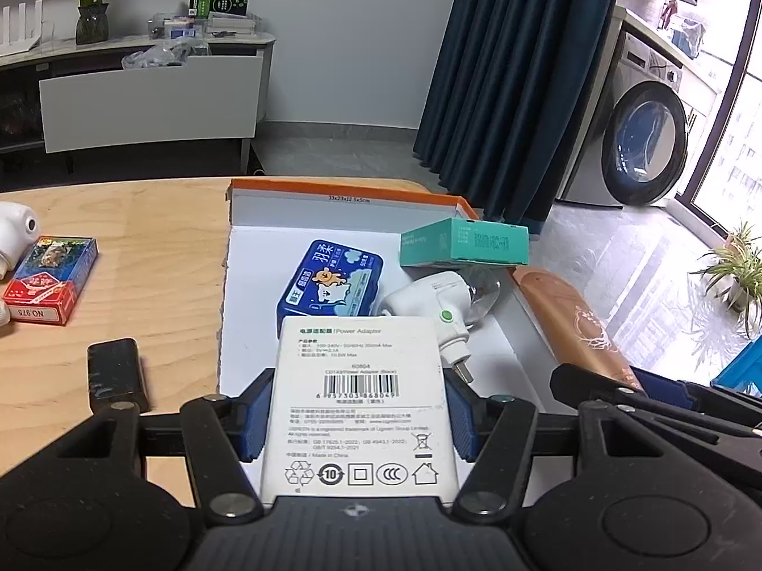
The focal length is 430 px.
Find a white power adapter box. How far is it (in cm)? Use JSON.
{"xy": [361, 398], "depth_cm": 13.1}
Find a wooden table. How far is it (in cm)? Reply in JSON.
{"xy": [30, 404], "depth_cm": 20.1}
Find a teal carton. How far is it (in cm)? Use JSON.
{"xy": [464, 243], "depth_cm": 29.3}
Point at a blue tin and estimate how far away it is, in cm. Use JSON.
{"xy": [330, 285], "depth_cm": 29.3}
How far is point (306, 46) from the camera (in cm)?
140.9
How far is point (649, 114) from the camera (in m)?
1.289
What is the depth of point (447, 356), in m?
0.260
